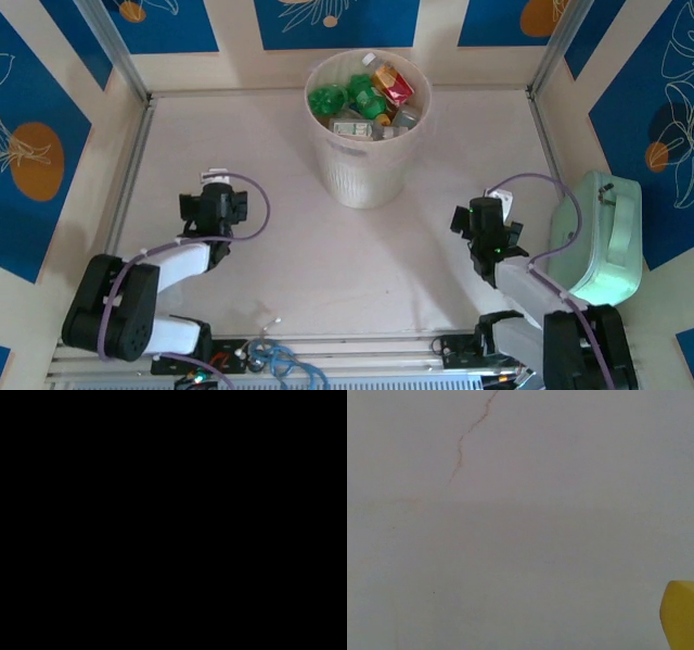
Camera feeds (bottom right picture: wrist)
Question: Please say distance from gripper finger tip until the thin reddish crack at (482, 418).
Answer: 15.1 cm.

